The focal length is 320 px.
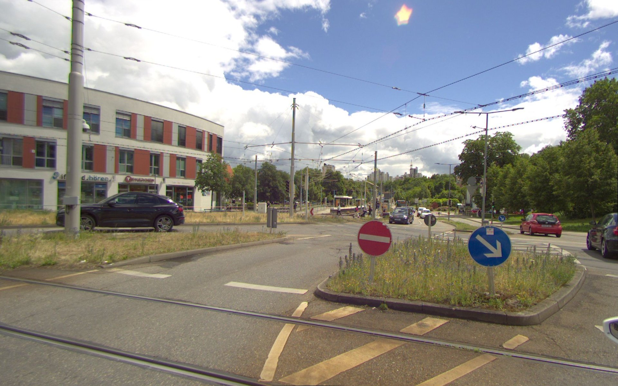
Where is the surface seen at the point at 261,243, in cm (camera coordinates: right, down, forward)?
(-170, 161, 1088)

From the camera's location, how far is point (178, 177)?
42.6 metres

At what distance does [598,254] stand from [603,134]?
44.6 meters

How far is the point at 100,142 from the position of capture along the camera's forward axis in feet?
113

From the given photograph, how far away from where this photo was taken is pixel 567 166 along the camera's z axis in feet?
100

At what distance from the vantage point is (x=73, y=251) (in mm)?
8209

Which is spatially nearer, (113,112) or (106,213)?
(106,213)

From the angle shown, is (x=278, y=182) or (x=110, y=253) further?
(x=278, y=182)

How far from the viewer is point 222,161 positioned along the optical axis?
143 feet

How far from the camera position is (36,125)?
30.9 meters

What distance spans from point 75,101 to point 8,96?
99.9ft

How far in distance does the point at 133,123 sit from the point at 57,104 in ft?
23.4

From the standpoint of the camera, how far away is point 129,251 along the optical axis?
8276 millimetres

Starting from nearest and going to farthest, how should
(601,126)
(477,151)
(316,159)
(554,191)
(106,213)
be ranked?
(106,213) → (316,159) → (554,191) → (601,126) → (477,151)

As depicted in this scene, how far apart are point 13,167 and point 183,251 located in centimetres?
3288

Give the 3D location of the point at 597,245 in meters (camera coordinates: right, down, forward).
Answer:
(9.28, 1.56, 10.27)

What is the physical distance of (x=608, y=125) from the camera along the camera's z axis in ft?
144

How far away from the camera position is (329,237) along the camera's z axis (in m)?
14.3

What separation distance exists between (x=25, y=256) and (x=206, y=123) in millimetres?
42889

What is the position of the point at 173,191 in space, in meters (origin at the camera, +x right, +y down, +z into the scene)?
(-18.20, -0.44, 41.87)

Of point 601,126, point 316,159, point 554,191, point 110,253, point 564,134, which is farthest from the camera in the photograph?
point 564,134

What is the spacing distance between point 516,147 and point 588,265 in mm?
75348
